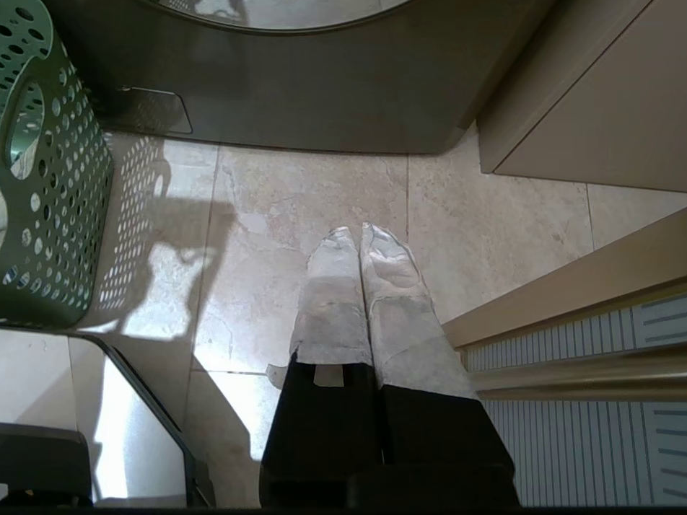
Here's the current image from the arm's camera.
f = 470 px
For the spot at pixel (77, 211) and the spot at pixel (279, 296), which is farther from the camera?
My answer is the spot at pixel (279, 296).
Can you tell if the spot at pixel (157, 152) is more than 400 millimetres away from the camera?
yes
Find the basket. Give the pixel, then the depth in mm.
(65, 179), 559 millimetres
